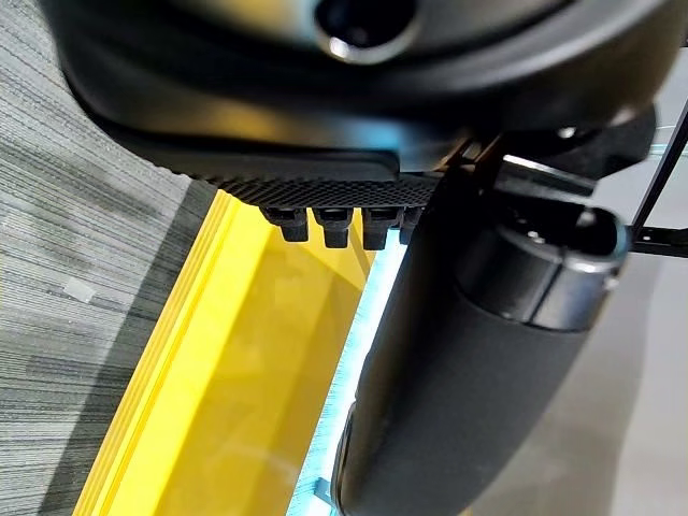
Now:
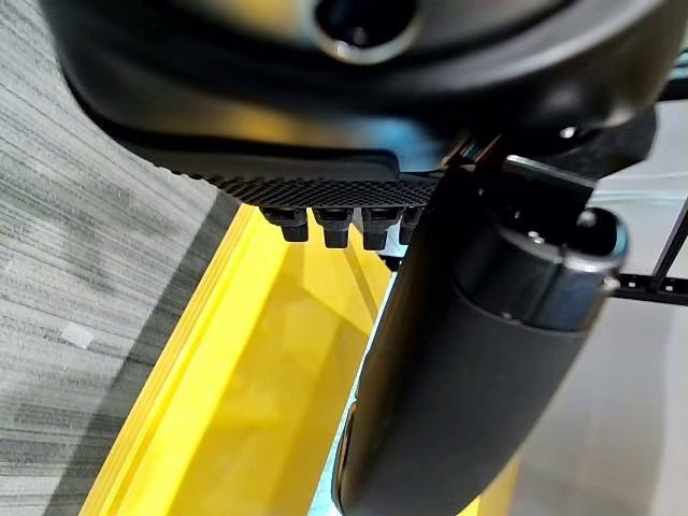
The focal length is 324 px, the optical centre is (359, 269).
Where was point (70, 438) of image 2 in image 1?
[81, 387]
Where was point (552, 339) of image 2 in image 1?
on the gripper
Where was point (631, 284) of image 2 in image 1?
hidden
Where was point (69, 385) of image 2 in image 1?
[75, 337]
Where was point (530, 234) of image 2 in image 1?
on the gripper
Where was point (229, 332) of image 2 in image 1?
[228, 287]
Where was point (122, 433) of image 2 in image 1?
[130, 385]
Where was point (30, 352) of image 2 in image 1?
[34, 306]
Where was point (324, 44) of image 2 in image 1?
on the gripper
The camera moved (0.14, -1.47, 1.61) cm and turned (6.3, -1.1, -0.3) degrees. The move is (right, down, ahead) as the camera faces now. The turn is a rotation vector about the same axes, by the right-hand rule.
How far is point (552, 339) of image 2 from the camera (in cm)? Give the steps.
In image 1: it moves with the camera, so can't triangulate
Estimated depth: about 6.4 cm
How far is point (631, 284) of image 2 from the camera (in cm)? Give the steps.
In image 1: hidden, so can't triangulate
Estimated depth: about 65.2 cm
